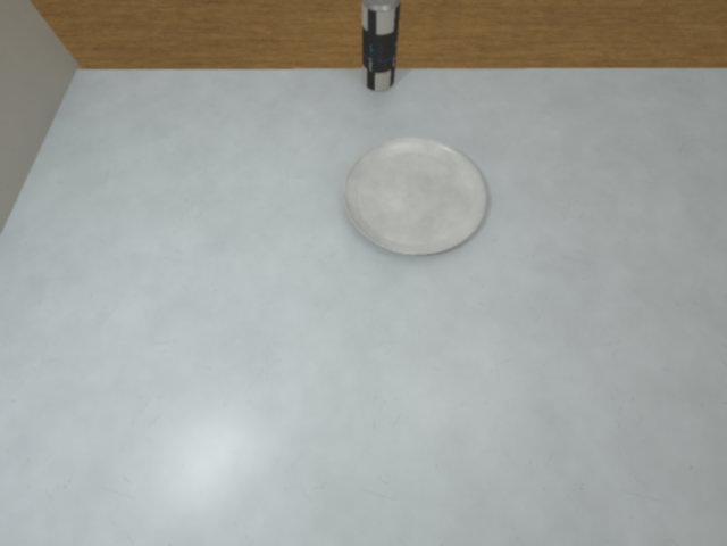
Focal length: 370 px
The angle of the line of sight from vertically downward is 24 deg.
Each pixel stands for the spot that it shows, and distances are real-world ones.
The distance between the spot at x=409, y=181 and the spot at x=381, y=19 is 22 centimetres.
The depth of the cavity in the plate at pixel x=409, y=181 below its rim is 1 centimetre.
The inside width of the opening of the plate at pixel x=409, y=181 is 19 centimetres.
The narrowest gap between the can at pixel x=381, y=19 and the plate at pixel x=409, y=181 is 11 centimetres.
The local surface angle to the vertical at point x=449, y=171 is 88 deg.
